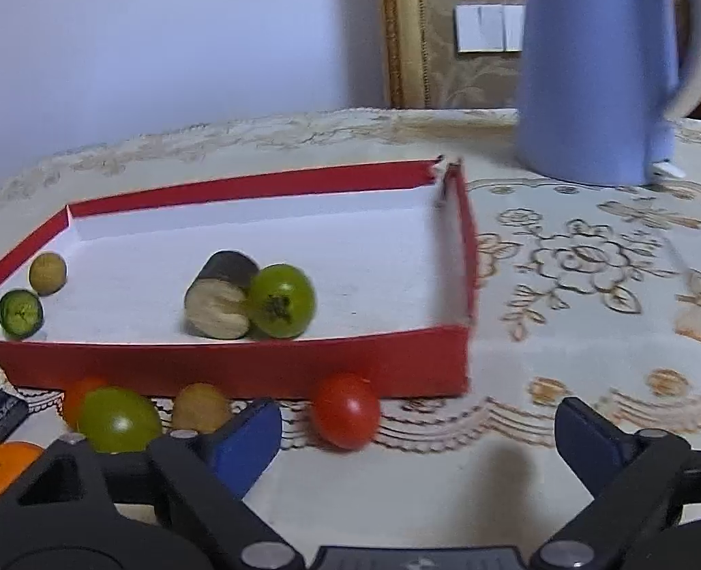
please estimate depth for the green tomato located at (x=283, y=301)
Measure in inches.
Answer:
8.8
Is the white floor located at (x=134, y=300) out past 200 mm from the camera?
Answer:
yes
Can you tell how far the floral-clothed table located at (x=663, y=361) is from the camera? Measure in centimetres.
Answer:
18.8
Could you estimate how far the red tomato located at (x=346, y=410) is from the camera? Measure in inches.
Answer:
6.7
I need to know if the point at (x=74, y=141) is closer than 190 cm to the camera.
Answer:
yes
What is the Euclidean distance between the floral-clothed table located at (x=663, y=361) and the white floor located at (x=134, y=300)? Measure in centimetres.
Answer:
28.3
